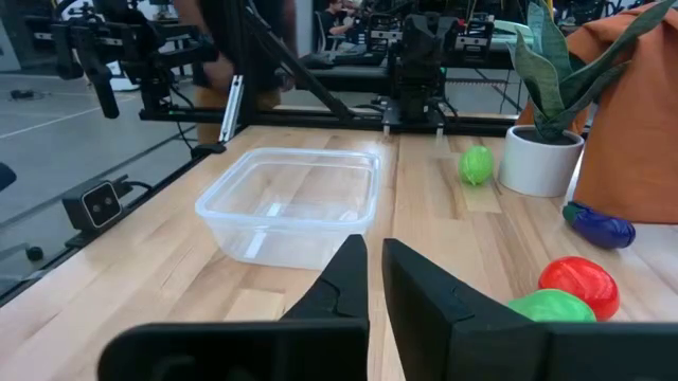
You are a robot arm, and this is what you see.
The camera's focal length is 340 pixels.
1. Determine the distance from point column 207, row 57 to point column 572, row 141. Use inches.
Best guess: 32.0 in.
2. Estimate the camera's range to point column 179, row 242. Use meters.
0.388 m, roughly.
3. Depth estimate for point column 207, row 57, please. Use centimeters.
Around 87.1 cm.
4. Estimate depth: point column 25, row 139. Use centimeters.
Roughly 252.3 cm from the viewpoint.
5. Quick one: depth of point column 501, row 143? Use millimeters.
Looks like 661 mm.
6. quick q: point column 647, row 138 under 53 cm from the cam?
yes
